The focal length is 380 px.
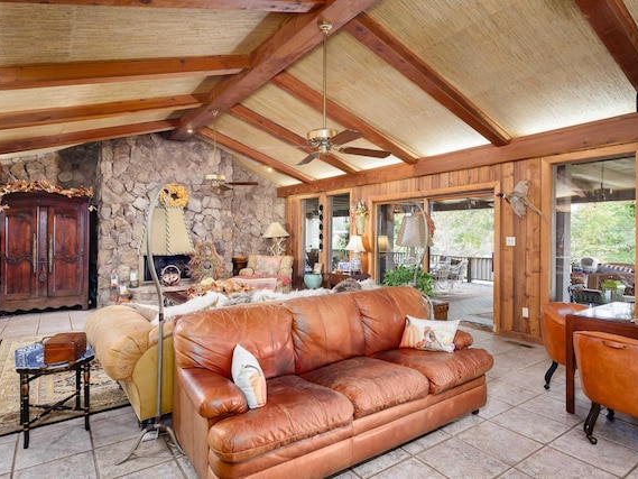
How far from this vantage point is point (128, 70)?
3745 millimetres

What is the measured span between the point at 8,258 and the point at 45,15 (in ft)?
16.2

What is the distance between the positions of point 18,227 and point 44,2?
5.06m

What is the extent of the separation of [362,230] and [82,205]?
16.5 feet

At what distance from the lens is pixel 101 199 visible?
7011mm

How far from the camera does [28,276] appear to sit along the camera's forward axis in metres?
6.26

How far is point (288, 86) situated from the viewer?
5.00 meters

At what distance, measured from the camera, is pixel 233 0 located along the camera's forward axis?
9.27ft

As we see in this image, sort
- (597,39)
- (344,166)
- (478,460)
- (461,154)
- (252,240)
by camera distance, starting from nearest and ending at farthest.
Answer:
(478,460) < (597,39) < (461,154) < (344,166) < (252,240)

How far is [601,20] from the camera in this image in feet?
9.33

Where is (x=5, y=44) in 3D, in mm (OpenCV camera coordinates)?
(-2382, -1481, 2910)

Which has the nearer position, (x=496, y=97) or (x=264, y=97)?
(x=496, y=97)

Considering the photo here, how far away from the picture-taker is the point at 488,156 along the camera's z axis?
5.17 m

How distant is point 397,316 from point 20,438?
9.14 feet

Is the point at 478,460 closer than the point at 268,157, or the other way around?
the point at 478,460

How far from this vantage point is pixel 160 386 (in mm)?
2453

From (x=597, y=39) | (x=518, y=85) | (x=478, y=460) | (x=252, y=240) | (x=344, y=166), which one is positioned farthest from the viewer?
(x=252, y=240)

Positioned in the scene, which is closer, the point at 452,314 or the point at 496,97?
the point at 496,97

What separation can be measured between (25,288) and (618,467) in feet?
25.2

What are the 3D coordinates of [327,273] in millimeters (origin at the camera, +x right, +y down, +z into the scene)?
(190, 705, 8047)

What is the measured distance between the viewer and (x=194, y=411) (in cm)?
208

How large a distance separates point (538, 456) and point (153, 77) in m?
4.58

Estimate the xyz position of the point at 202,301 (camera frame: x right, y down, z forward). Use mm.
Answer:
(-875, 462, 2877)
